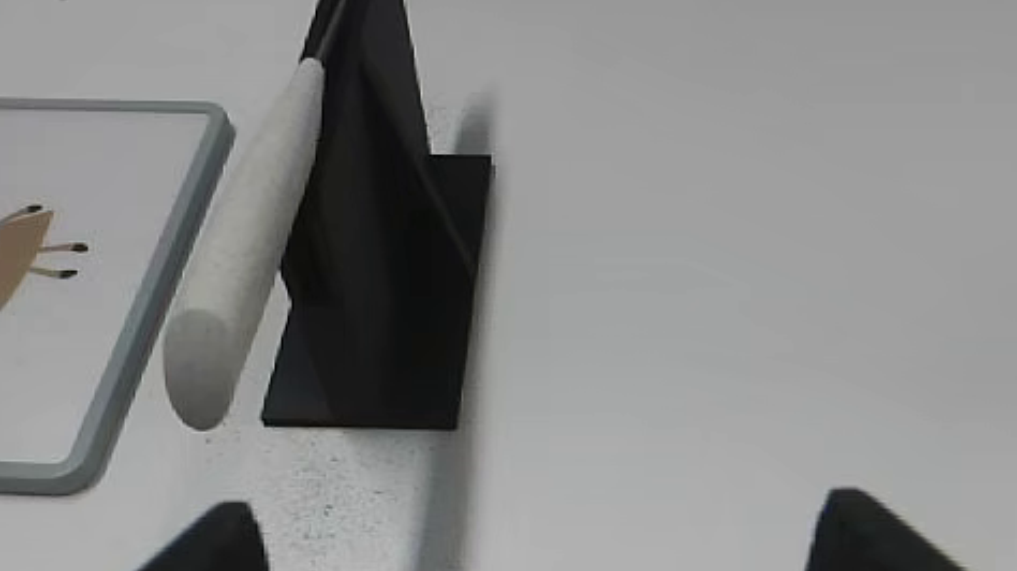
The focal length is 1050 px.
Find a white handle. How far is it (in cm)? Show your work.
Location: (232, 271)
Opposite edges: (209, 227), (282, 253)
Size in the image = √((282 − 209)² + (253 − 227)²) = 77 px
Physical size ≈ 2.0 cm
Depth = focal length × physical size ÷ size in the image = 1050 × 2.0 ÷ 77 = 27.3 cm
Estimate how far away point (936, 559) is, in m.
0.101
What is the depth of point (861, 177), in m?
0.485
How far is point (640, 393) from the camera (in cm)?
41.6
